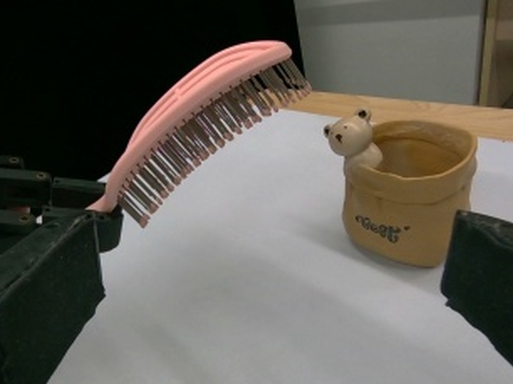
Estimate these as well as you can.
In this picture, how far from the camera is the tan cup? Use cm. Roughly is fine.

About 21 centimeters.

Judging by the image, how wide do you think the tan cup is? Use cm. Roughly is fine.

About 7 centimeters.

